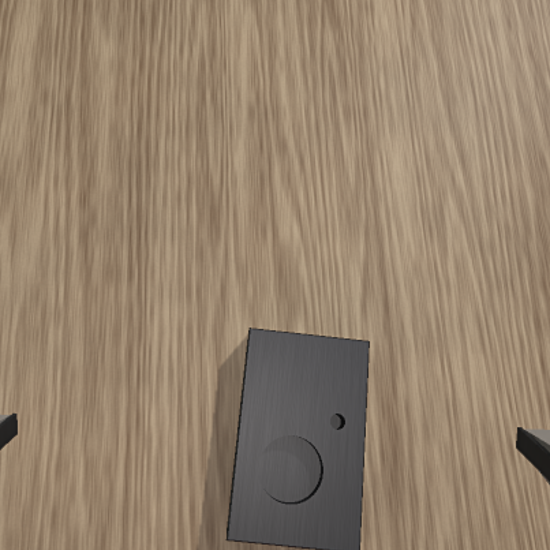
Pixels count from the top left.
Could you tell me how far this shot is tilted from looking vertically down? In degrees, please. 16°
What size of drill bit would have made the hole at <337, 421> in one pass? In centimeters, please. 0.5 centimetres
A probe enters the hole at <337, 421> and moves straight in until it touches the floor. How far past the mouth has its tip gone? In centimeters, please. 0.7 centimetres
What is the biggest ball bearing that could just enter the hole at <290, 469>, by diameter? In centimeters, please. 2.0 centimetres
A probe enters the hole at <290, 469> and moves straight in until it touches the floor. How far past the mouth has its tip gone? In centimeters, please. 0.5 centimetres
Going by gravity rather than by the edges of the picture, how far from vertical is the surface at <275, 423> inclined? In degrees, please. 90°
